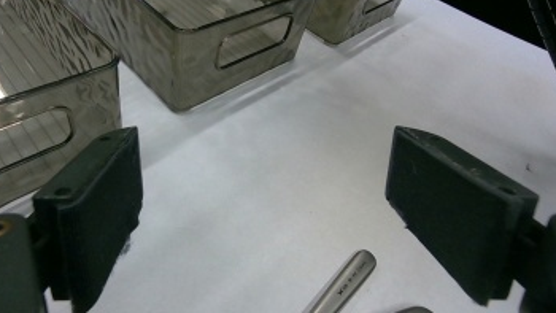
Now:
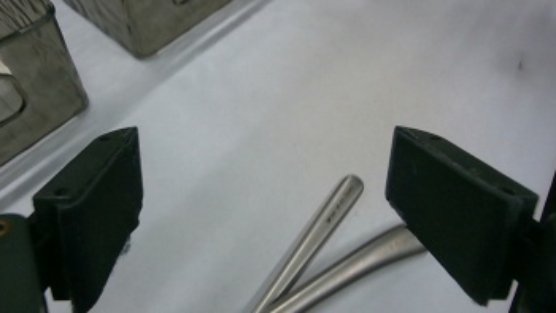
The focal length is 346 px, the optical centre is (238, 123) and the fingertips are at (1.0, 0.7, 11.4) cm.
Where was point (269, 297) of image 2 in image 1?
out of view
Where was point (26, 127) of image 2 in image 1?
[62, 159]
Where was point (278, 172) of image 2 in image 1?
[294, 237]
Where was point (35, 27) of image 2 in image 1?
[99, 71]
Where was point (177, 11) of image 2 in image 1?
[215, 75]
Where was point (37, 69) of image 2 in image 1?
[87, 108]
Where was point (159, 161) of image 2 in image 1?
[181, 208]
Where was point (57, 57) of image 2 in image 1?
[108, 101]
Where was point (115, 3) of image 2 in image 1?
[164, 60]
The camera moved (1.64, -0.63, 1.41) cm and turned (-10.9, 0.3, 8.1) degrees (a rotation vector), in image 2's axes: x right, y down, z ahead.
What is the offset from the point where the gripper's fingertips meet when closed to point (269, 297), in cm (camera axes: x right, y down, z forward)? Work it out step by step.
Match in image 1: out of view, so can't triangulate
Estimated depth ~ 17.5 cm
Right of the camera = (x - centre x) * depth / focal length = (269 - 238) * 17.5 / 346 = 1.6 cm
Down from the camera = (y - centre y) * depth / focal length = (297 - 123) * 17.5 / 346 = 8.8 cm
Offset = (right, down, depth) - fingertips = (1.6, 8.8, 17.5) - (1.0, 0.7, 11.4) = (0.6, 8.1, 6.1) cm
Is that point where the fingertips would close? no
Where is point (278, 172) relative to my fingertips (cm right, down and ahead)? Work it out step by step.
Match in image 1: (294, 237)
Lens distortion: small
With the camera's turn undone = (294, 237) rotated by (10.9, -0.3, -8.1) degrees = (300, 159)
Shift in x = 300 - 278 = 22 px
Pixels from centre = 300 - 238 = 62 px
Depth = (focal length * move right - pixels from centre * move ahead) / shift = (346 * 1.64 - 62 * 1.41) / 22 = (567.44 - 87.42) / 22 = 480.02 / 22 = 21.8 cm
Right of the camera = (x - centre x) * depth / focal length = (278 - 238) * 21.8 / 346 = 2.5 cm
Down from the camera = (y - centre y) * depth / focal length = (172 - 123) * 21.8 / 346 = 3.1 cm
Offset = (right, down, depth) - fingertips = (2.5, 3.1, 21.8) - (1.0, 0.7, 11.4) = (1.5, 2.4, 10.4) cm
Is that point where the fingertips would close? no
